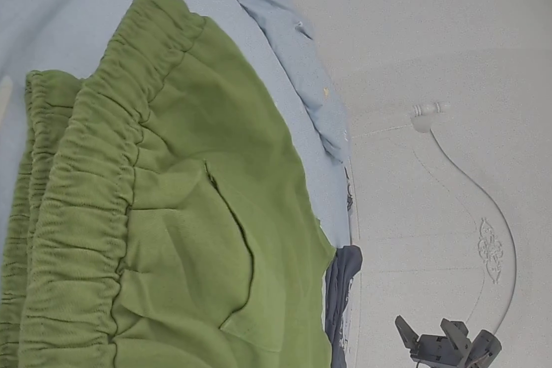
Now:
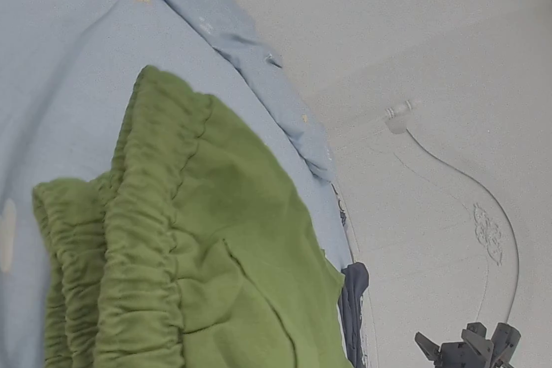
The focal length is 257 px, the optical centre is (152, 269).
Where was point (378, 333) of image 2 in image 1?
[362, 321]
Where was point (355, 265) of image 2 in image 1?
[351, 247]
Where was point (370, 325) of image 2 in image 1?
[355, 311]
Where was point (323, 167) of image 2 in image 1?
[337, 146]
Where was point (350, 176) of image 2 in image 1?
[364, 163]
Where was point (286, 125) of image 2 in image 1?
[304, 94]
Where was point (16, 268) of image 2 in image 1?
[1, 129]
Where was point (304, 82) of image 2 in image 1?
[335, 62]
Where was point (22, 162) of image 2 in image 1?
[23, 51]
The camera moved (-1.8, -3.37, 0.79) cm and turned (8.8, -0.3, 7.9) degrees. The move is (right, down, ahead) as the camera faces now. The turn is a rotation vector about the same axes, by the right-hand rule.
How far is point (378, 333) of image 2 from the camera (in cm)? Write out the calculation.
Match in image 1: (362, 321)
Lens distortion: too large to triangulate
Estimated depth ≈ 70.2 cm
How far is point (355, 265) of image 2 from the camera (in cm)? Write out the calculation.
Match in image 1: (351, 247)
Lens distortion: too large to triangulate
Estimated depth ≈ 58.9 cm
